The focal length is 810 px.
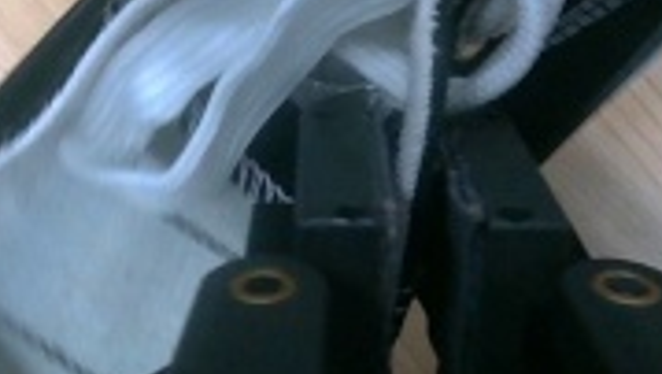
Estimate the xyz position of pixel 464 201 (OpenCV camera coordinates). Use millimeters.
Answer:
(13, 1, 82)

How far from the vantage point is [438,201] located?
0.291 feet

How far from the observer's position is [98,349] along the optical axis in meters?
0.135

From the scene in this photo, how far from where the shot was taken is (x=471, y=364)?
0.266 ft

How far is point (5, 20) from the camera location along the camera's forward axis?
0.162m

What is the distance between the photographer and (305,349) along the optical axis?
0.217ft

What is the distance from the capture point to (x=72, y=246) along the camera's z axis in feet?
0.402

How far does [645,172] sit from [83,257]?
0.357 ft

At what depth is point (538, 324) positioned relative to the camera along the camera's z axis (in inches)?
3.12

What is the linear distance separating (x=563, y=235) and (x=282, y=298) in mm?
27

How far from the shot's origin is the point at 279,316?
0.228 ft

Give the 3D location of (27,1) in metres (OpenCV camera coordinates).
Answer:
(-0.063, -0.038, 0.163)

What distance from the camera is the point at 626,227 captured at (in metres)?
0.161

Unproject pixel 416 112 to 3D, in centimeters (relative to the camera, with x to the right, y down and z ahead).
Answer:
(0.9, -0.8, 9.0)

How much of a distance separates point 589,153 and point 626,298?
3.70 inches
